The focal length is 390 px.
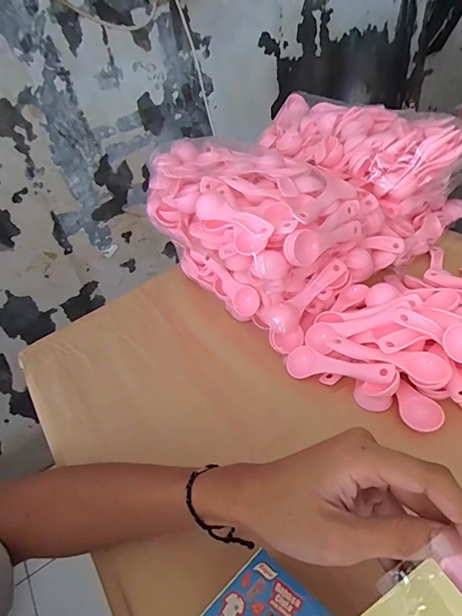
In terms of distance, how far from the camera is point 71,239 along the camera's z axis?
40.93 inches

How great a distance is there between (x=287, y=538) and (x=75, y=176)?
96.8 cm

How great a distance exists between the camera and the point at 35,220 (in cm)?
96.7

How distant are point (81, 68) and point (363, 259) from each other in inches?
30.80

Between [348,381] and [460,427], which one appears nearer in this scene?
[460,427]

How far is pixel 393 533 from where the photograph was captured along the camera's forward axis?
0.633 ft

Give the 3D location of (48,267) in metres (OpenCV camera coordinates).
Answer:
(-0.490, -0.109, 1.046)

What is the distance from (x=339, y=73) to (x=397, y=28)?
268mm

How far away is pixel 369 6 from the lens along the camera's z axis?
118.1 cm

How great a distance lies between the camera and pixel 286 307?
440 millimetres

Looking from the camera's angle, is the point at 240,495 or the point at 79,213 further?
the point at 79,213

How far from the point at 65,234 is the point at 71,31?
1.488 ft

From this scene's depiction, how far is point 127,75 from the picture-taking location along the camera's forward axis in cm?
91.7

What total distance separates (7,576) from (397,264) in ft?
1.716

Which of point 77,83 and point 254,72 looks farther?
point 254,72

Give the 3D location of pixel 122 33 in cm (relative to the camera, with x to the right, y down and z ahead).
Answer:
(-24.4, -61.8, 87.5)

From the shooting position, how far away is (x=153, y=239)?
45.90 inches

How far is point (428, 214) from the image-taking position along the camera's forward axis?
55.0 cm

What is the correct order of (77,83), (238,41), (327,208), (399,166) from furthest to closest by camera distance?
(238,41)
(77,83)
(399,166)
(327,208)

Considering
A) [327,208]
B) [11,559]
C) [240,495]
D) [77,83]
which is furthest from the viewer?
[77,83]

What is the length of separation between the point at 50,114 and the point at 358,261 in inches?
31.70

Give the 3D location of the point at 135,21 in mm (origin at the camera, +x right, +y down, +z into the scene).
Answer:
(-211, -637, 864)

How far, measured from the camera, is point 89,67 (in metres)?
0.865
